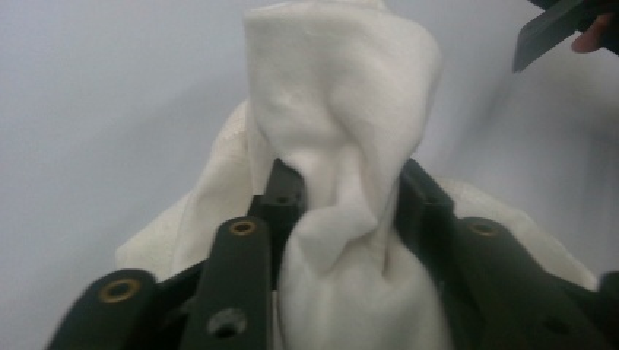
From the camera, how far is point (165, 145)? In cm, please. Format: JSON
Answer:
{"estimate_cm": 15.5}
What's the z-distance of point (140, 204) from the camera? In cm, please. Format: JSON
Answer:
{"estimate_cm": 14.0}
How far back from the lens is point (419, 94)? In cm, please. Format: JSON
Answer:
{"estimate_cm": 9.0}
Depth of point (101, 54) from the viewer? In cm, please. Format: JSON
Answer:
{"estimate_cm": 16.8}
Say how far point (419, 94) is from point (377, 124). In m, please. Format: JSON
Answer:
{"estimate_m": 0.016}
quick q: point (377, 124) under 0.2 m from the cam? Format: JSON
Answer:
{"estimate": true}
